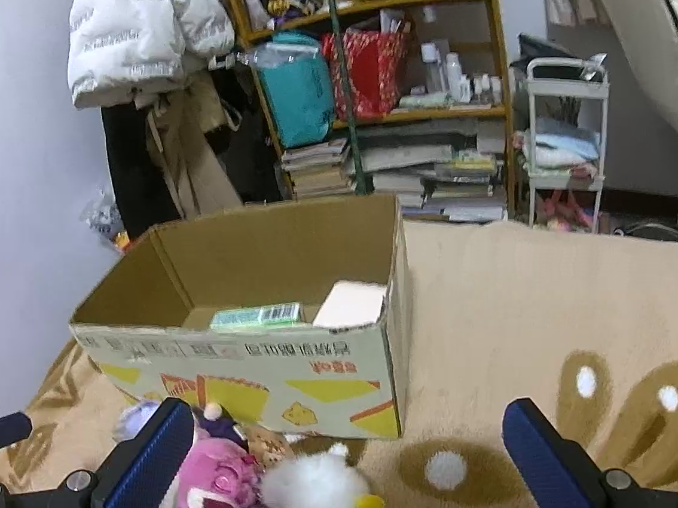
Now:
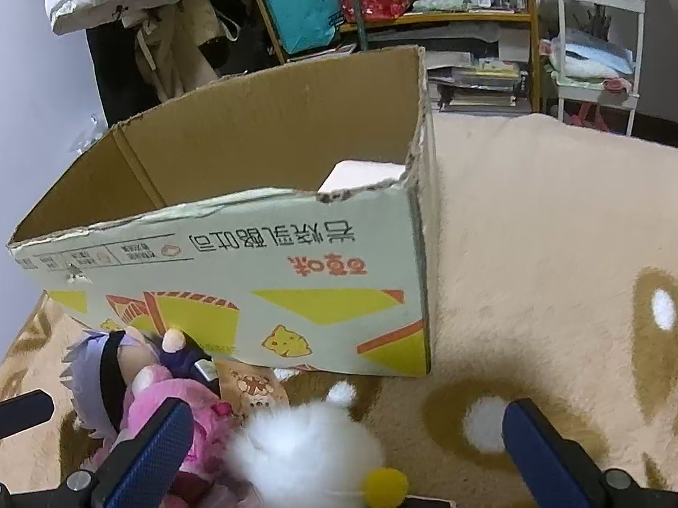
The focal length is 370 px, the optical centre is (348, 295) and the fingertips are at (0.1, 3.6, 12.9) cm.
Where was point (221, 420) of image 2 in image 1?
[248, 467]
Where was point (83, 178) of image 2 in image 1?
[129, 273]
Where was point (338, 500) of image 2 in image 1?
out of view
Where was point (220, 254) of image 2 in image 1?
[264, 357]
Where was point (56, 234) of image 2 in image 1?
[132, 327]
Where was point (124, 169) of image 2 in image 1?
[160, 268]
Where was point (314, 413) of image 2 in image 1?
[321, 459]
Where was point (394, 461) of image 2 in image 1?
[377, 492]
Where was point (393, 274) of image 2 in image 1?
[373, 372]
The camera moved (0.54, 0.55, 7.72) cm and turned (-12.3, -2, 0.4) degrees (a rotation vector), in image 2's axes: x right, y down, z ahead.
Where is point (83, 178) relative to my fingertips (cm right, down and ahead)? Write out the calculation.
Match in image 1: (129, 273)
Lens distortion: too large to triangulate
Depth ~ 21.3 cm
Right of the camera ~ -19.8 cm
Down from the camera ~ -8.7 cm
Offset = (right, down, depth) - fingertips = (-19.8, -8.7, 21.3) - (0.1, 3.6, 12.9) = (-19.9, -12.3, 8.4) cm
Between the fingers? no
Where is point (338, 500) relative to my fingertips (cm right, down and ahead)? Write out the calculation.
Match in image 1: out of view, so can't triangulate
Depth ~ 11.6 cm
Right of the camera ~ -0.4 cm
Down from the camera ~ 7.2 cm
Offset = (right, down, depth) - fingertips = (-0.4, 7.2, 11.6) - (0.1, 3.6, 12.9) = (-0.5, 3.6, -1.3) cm
Between the fingers? no
